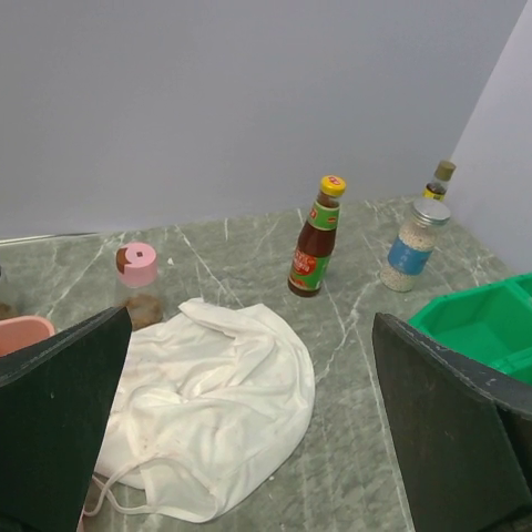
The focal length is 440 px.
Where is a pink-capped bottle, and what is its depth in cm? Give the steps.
Position in the image: (137, 294)
Opposite edges: (116, 285), (159, 285)
Size in the image = 159 - 116 = 43 px
True size ≈ 5.1 cm
Distance from the camera = focal length × true size / size in the image = 440 × 5.1 / 43 = 52.2 cm
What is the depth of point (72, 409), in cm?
10.7
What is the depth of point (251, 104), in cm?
66.6
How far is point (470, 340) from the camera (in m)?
0.650
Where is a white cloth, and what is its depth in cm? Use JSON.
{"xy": [214, 405], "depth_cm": 47.6}
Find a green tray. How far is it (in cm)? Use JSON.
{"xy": [527, 326], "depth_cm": 61.4}
